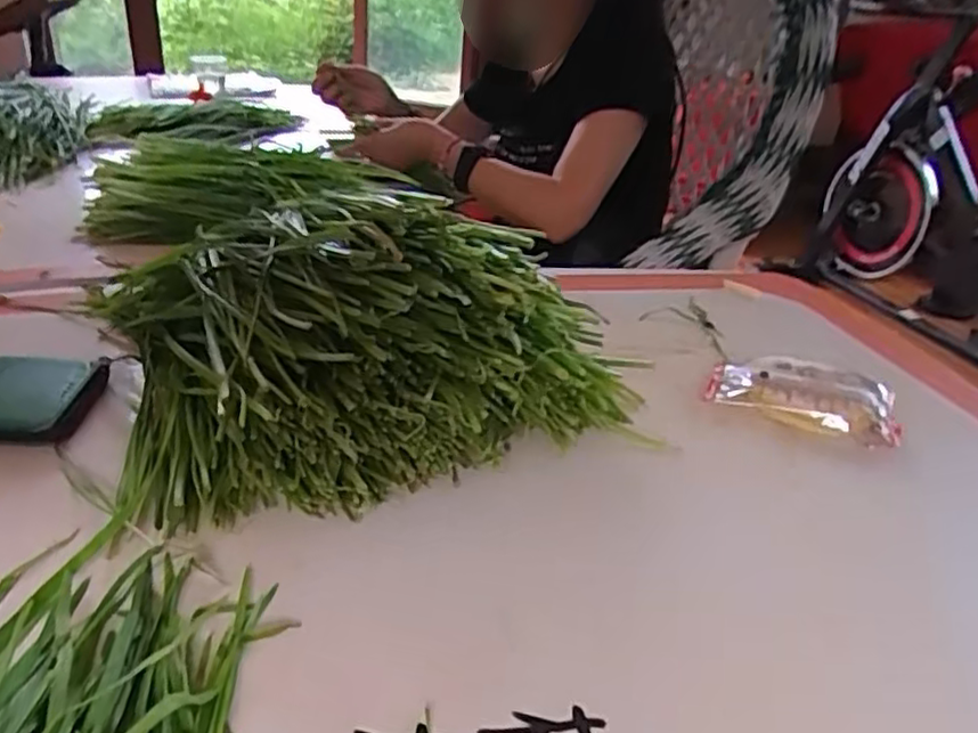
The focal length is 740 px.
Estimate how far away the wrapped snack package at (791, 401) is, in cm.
45.9
